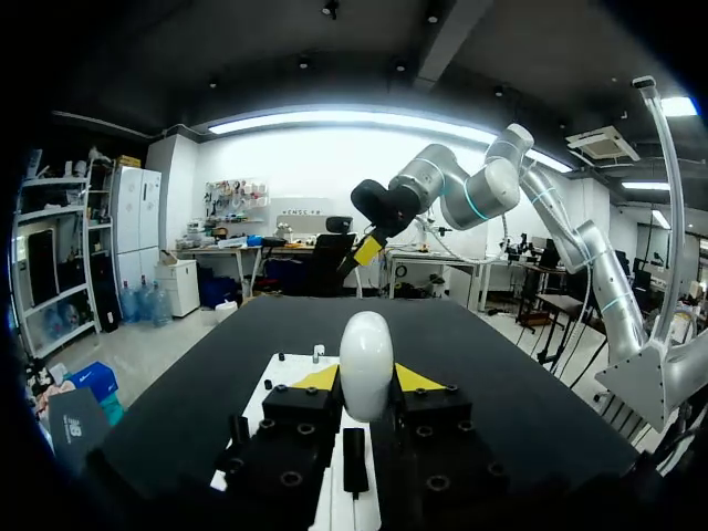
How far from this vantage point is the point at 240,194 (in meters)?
2.856

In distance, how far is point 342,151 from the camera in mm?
2886

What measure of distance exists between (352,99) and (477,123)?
1704mm

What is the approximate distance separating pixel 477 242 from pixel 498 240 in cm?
63.6

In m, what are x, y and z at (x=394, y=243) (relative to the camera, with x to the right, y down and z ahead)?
(0.317, -0.458, 3.053)

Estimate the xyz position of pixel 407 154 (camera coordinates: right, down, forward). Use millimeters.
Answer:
(526, -1754, 2937)

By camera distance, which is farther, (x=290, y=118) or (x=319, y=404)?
(x=290, y=118)

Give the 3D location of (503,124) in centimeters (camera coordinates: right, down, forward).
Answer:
(192.6, -222.6, 241.1)

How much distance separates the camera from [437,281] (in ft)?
10.133

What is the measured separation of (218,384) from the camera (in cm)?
27.7

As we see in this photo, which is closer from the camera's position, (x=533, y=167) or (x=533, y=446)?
(x=533, y=446)

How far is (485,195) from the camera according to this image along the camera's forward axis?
0.378 metres

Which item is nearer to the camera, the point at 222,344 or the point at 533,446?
the point at 533,446

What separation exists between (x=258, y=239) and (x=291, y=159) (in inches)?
49.63

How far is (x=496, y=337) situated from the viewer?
49.2cm

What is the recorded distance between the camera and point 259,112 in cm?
230.5

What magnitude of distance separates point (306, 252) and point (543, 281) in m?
3.309

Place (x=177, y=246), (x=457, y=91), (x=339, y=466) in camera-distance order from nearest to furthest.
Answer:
1. (x=339, y=466)
2. (x=457, y=91)
3. (x=177, y=246)

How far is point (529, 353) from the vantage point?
1.753 metres

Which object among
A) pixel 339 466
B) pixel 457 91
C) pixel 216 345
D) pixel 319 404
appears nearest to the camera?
pixel 319 404

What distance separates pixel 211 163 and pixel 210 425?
401.2cm

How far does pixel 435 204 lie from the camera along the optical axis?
2962 mm

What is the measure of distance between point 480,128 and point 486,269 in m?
1.938
